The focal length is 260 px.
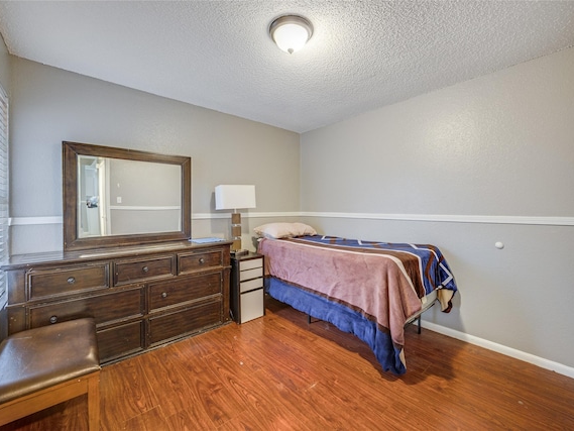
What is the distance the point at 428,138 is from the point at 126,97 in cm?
292

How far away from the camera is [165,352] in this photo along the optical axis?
214 centimetres

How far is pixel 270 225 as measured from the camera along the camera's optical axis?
323 centimetres

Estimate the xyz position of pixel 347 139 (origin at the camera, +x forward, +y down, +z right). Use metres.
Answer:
(3.27, -0.97, 0.78)

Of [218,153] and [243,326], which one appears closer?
[243,326]

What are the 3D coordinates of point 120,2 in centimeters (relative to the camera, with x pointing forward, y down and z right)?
(145, -118, -92)

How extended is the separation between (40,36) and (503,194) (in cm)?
357

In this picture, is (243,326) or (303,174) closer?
(243,326)

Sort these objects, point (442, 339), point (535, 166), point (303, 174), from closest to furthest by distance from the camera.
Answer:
point (535, 166)
point (442, 339)
point (303, 174)

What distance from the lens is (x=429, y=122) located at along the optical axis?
8.15 feet

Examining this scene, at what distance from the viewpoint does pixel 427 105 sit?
2497 mm

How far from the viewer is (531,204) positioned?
193 cm

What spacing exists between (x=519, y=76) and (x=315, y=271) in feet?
7.44

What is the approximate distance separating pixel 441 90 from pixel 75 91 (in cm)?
326

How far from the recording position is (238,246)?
9.53 feet

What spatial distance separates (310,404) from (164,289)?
1.46m

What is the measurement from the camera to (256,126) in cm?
343

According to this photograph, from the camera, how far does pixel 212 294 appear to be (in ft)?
8.30

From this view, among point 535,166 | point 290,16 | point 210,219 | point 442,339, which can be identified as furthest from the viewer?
point 210,219

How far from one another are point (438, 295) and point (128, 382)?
2.53 m

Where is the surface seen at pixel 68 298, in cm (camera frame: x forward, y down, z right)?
(184, 57, -152)

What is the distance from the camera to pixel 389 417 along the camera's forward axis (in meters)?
1.45
